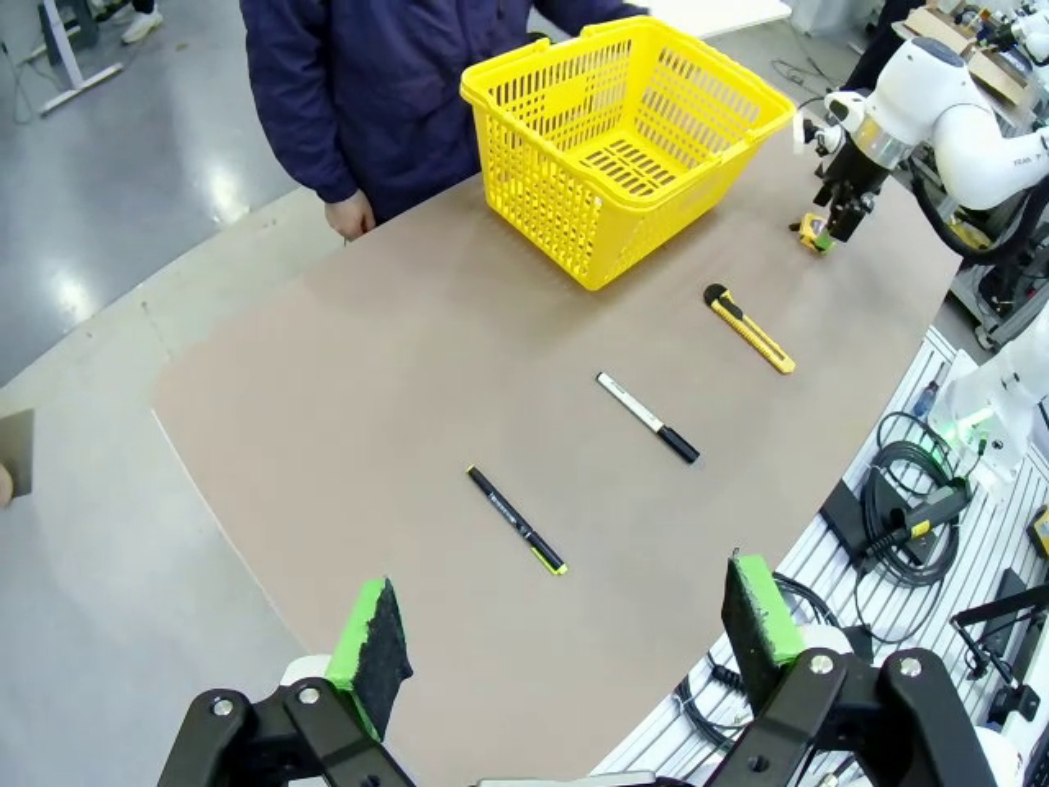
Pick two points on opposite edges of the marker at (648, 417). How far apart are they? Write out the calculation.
True span ≈ 13.8 cm
Endpoints: (599, 373), (696, 460)
Span in pixels = √((696 − 599)² + (460 − 373)²) = 130 px
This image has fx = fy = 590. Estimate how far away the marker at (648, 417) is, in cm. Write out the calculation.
Depth = focal length × true span ÷ span in pixels = 590 × 13.8 ÷ 130 = 62.6 cm
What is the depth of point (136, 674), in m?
1.117
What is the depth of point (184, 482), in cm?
136.2
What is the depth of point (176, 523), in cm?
131.0
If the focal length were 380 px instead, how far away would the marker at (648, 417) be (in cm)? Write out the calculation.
Depth = focal length × true span ÷ span in pixels = 380 × 13.8 ÷ 130 = 40.3 cm
